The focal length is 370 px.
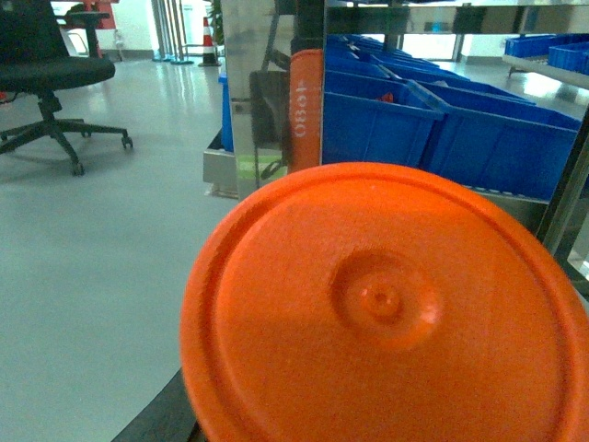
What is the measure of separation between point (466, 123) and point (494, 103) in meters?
0.397

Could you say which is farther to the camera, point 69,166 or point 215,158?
point 69,166

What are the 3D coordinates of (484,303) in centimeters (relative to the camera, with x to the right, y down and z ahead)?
(3.7, 1.5, 7.3)

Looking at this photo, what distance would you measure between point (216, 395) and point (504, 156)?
93.6cm

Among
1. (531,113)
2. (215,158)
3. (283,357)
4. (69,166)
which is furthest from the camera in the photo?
(69,166)

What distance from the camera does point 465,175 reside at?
0.869 metres

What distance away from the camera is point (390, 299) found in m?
0.072

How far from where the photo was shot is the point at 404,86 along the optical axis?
1.036m

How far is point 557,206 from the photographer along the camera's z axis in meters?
0.789

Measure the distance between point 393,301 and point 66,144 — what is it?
1.963m

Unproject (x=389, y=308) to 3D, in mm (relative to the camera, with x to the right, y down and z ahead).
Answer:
(17, 15, 72)

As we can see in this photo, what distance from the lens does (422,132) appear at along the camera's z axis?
80.5cm

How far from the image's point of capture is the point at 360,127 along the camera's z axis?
2.629 feet

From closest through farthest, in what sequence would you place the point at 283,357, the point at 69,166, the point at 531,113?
the point at 283,357 → the point at 531,113 → the point at 69,166

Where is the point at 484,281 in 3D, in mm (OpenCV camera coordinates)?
(38, 10, 75)

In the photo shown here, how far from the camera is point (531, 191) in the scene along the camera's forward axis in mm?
896

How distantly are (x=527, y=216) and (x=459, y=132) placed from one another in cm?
27.4

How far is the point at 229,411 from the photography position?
0.063m

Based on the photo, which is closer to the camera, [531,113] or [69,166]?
[531,113]

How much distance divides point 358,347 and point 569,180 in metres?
0.886

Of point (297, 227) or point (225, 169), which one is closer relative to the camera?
point (297, 227)

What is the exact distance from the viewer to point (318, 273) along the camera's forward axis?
7.6cm
